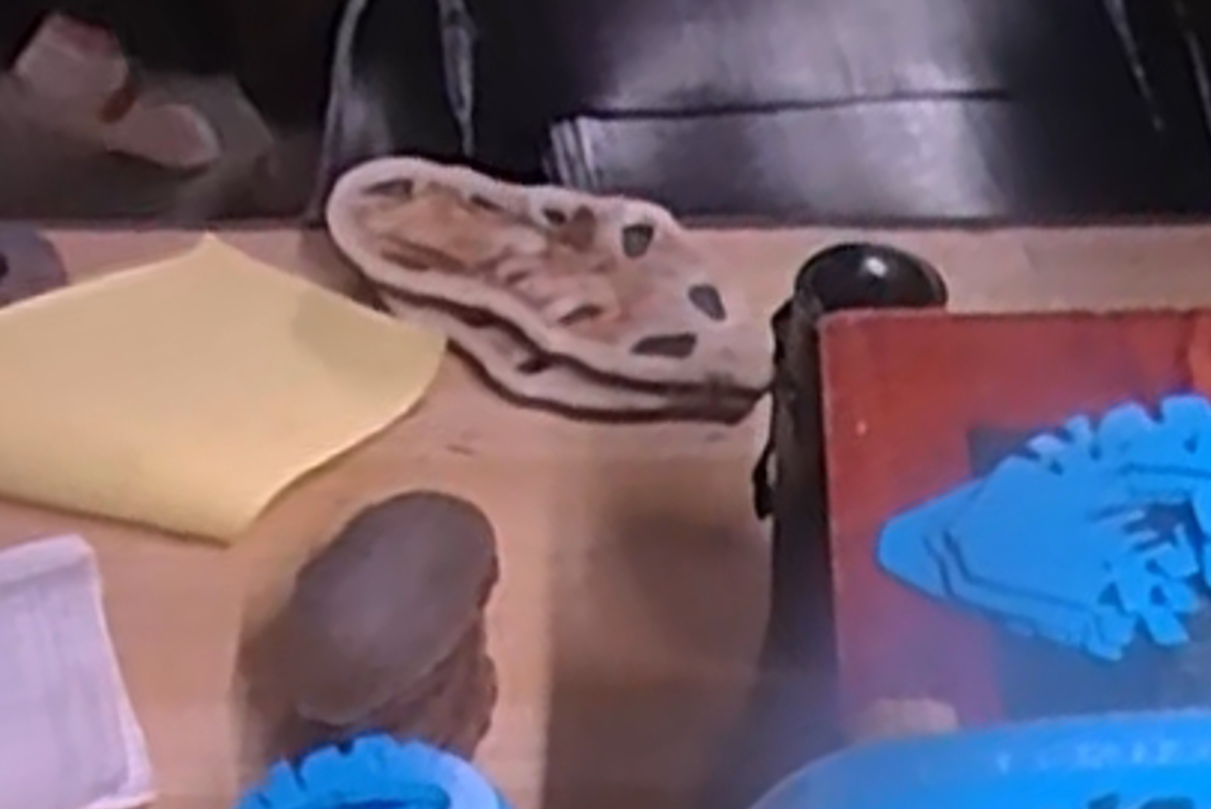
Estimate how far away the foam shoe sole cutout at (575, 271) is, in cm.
104.6
